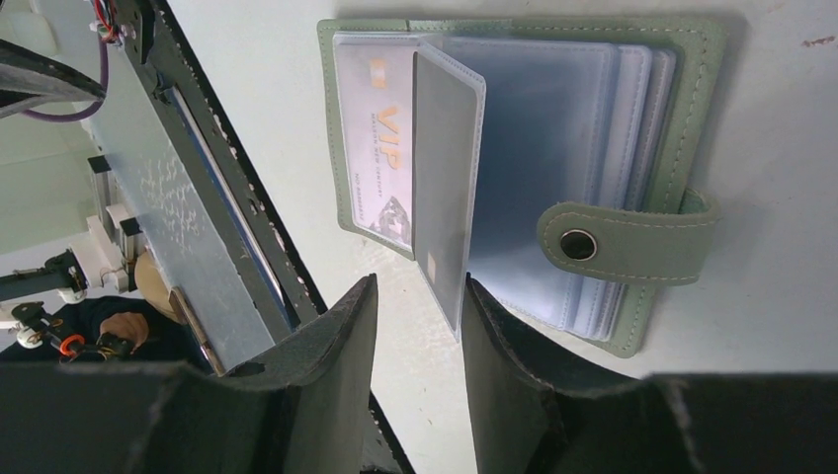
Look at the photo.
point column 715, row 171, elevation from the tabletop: 0.000 metres
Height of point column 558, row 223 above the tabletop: 0.030 metres
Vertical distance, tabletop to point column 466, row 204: 0.035 metres
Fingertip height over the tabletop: 0.040 metres
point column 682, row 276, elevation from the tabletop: 0.016 metres
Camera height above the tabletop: 0.128 metres
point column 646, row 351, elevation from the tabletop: 0.000 metres
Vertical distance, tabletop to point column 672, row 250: 0.019 metres
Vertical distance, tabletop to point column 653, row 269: 0.021 metres
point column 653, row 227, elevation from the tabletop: 0.023 metres
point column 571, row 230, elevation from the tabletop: 0.029 metres
